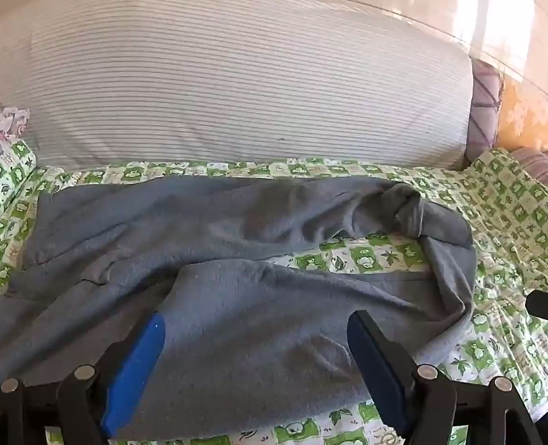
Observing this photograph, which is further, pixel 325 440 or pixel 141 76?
pixel 141 76

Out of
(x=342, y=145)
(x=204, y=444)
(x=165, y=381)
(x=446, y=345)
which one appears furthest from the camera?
(x=342, y=145)

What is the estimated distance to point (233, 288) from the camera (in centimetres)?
30.7

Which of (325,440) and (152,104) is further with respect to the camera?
(152,104)

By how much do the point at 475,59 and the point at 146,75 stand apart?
890mm

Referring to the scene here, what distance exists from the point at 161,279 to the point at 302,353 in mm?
174

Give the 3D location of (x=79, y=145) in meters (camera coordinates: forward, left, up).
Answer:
(0.507, 0.413, 0.171)

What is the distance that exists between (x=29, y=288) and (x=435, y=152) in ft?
2.891

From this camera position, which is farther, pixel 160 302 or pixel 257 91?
pixel 257 91

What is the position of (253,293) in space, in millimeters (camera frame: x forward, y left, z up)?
(311, 22, -78)

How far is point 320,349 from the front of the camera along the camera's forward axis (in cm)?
27.0

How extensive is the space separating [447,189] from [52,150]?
0.885m

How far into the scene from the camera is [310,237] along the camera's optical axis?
0.397 meters

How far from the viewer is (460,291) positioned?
32.3cm

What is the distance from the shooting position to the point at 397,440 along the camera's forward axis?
0.196 m

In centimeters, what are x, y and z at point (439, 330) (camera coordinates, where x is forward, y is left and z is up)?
(28.1, -19.4, -12.3)

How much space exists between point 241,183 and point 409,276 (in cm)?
28.7

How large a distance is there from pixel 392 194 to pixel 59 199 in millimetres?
510

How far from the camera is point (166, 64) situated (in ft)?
1.528

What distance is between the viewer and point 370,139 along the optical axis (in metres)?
0.640

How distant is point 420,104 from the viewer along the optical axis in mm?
619

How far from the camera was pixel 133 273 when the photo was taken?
29.2 cm

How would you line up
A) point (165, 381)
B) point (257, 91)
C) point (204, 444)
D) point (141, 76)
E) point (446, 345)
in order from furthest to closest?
point (257, 91) → point (141, 76) → point (446, 345) → point (165, 381) → point (204, 444)
